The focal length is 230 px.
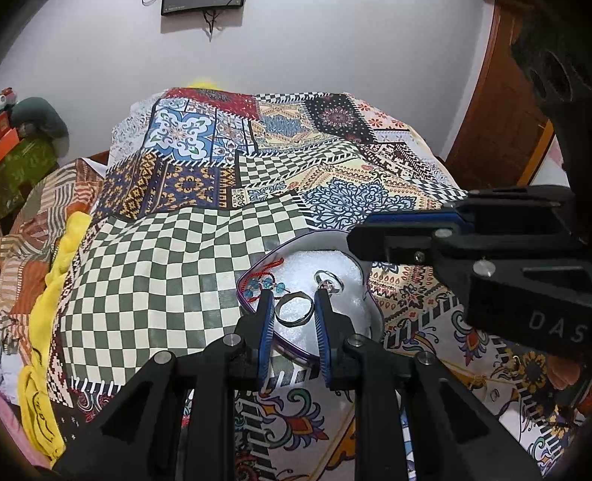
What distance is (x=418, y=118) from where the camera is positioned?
4.762 feet

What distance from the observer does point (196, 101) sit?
393 mm

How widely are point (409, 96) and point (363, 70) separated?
0.447 metres

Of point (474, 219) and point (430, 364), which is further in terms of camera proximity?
point (474, 219)

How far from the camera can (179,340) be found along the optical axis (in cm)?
14.1

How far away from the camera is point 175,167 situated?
30.5 cm

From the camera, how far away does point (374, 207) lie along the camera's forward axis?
0.787 feet

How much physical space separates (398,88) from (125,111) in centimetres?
171.5

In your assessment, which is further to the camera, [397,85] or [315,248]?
[397,85]

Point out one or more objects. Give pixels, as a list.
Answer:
- thin gold chain [478,379]

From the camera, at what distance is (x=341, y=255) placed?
0.582 feet

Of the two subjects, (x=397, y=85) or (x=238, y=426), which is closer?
(x=238, y=426)

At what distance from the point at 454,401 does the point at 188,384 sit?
8.9 cm

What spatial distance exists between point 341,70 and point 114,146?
1275 millimetres

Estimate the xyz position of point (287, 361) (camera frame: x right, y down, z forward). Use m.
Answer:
(-0.006, 0.085, 0.147)

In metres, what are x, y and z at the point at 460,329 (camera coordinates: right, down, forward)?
(0.120, 0.066, 0.128)

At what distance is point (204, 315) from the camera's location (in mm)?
161

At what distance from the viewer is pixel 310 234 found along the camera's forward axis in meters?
0.176
